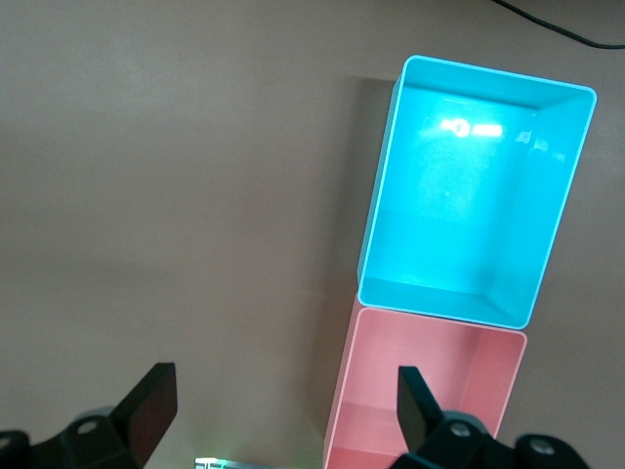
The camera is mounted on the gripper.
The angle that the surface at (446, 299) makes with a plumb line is 4°.
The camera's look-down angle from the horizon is 79°.
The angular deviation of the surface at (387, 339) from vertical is 90°.
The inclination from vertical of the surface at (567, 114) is 2°.
